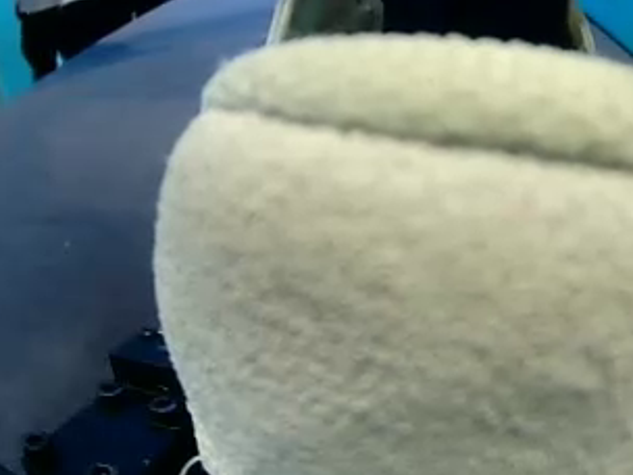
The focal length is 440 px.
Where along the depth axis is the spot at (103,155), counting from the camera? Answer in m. I'd estimate 0.263 meters.
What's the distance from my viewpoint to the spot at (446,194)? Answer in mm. Somewhere near 38 millimeters.
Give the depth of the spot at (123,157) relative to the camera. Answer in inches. Roughly 10.2 inches from the viewpoint.
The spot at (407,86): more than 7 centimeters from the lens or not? no
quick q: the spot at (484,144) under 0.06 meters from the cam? yes
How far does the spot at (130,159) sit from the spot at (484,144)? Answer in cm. 25.8 centimeters or so.
